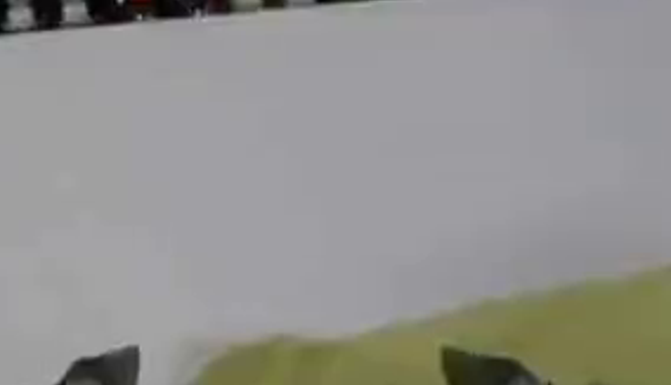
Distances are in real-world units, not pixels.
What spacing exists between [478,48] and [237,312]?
0.764 feet

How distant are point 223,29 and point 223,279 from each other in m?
0.20

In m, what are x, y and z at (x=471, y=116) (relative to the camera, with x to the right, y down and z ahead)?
(0.063, -0.036, 0.377)

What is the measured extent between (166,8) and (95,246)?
0.74 m

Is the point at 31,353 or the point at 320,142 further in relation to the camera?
the point at 320,142

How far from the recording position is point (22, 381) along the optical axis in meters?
0.24

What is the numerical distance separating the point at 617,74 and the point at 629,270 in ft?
0.51

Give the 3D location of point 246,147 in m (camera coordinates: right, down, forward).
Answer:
(-0.040, -0.020, 0.347)

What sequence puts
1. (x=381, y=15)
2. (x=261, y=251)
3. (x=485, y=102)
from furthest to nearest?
(x=381, y=15) > (x=485, y=102) > (x=261, y=251)

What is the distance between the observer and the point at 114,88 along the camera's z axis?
1.250ft

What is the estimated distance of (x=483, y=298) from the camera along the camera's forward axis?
280mm

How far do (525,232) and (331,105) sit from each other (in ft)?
0.38

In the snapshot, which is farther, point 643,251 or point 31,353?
point 643,251

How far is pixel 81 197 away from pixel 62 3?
738 millimetres

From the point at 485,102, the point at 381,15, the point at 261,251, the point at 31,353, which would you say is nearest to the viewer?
the point at 31,353

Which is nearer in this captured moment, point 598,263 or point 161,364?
point 161,364

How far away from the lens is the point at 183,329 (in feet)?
0.85

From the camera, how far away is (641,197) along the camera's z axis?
0.33 m

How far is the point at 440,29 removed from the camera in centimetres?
44.9

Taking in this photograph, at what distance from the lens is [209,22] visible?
44.3 cm

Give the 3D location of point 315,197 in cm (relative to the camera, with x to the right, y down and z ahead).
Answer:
(-0.9, 0.2, 32.1)

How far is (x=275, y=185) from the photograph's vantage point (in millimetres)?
325

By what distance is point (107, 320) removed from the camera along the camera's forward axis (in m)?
0.26
